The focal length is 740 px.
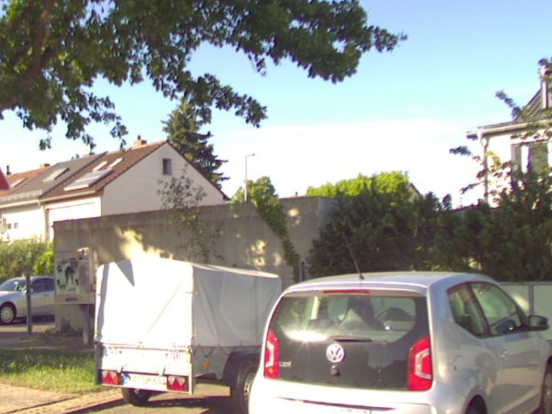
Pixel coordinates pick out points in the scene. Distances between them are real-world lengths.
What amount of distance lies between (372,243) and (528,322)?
4.07 metres

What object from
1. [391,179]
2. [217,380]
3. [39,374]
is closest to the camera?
[217,380]

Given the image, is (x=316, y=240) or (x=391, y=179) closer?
(x=316, y=240)

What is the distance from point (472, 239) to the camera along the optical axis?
36.5 ft

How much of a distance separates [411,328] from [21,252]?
2287cm

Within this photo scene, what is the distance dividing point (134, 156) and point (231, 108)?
29694 millimetres

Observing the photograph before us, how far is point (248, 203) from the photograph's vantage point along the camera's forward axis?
42.2ft

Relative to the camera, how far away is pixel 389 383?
540cm

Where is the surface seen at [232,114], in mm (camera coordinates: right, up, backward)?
(-713, 1419, -12065)

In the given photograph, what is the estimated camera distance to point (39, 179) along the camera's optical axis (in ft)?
148

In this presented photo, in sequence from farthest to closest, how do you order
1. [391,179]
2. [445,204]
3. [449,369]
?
[391,179] > [445,204] > [449,369]

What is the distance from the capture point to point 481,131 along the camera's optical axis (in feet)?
95.9

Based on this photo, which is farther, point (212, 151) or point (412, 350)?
point (212, 151)

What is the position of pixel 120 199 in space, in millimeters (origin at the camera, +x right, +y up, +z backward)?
(-7956, 448, -37949)

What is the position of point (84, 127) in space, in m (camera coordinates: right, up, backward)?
(-3.12, 1.30, -11.96)

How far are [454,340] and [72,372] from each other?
18.0 feet

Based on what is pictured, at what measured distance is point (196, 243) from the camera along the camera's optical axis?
43.1 feet

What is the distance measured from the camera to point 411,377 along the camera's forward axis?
17.3 ft

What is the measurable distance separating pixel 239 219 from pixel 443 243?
3258 mm

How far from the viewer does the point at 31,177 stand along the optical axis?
47.6 m

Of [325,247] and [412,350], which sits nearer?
[412,350]

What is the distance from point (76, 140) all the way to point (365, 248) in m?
4.92

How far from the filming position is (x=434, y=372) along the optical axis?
525 cm
